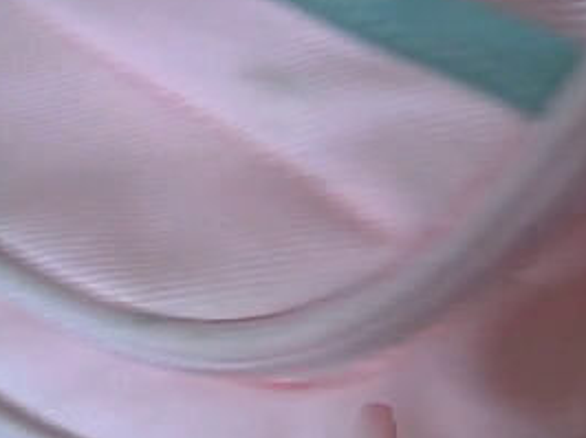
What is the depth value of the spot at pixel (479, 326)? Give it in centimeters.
11.3 cm
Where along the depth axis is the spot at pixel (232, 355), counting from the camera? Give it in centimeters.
12.2 cm
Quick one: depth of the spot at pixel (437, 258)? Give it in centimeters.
11.2 cm
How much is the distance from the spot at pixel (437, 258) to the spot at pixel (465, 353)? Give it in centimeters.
1.3 cm
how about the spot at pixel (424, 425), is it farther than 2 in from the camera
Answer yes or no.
Yes
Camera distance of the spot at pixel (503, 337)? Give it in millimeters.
112 mm
